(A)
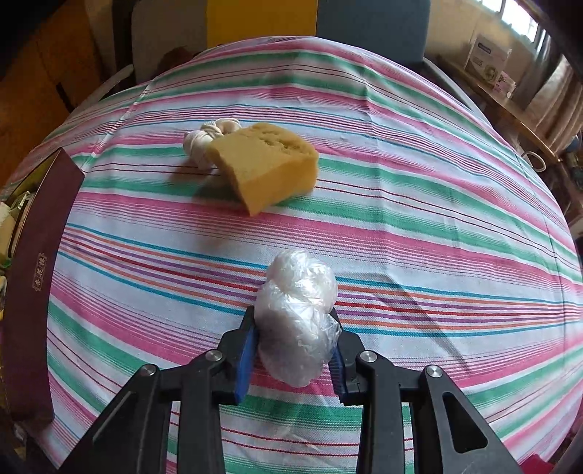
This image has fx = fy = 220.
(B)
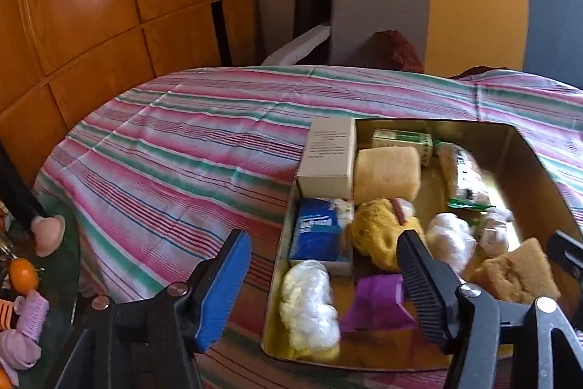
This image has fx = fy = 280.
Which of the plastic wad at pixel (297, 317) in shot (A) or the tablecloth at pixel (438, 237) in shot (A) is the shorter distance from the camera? The plastic wad
